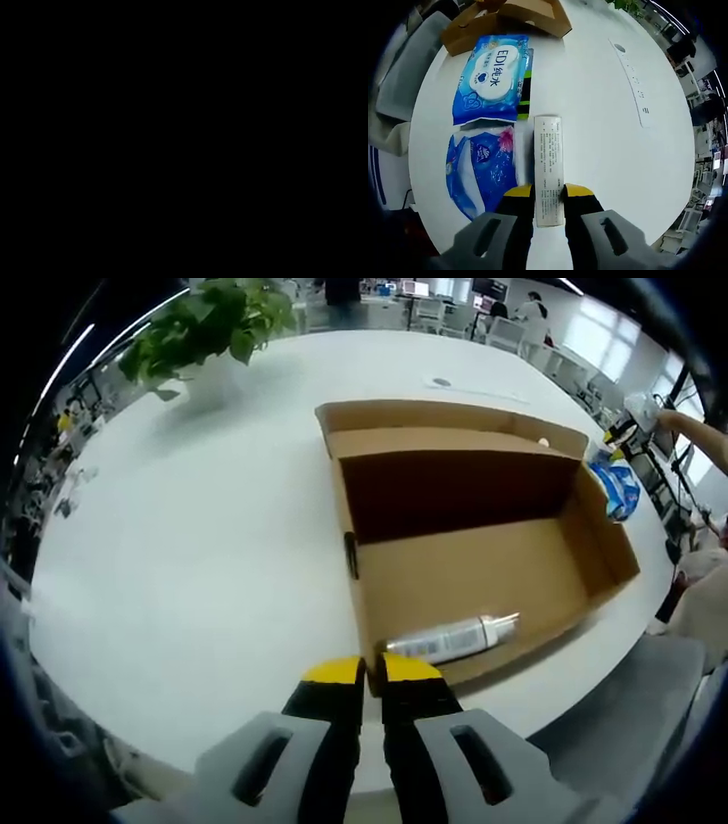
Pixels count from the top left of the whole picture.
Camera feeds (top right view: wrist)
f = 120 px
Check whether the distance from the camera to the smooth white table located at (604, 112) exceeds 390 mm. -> No.
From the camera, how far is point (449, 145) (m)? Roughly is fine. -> Approx. 0.13 m.
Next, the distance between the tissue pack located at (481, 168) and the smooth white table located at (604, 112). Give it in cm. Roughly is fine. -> Approx. 21 cm.
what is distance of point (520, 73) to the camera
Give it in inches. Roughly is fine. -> Approx. 6 in.
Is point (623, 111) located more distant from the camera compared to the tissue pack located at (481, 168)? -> Yes.
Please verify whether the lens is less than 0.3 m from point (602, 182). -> Yes.
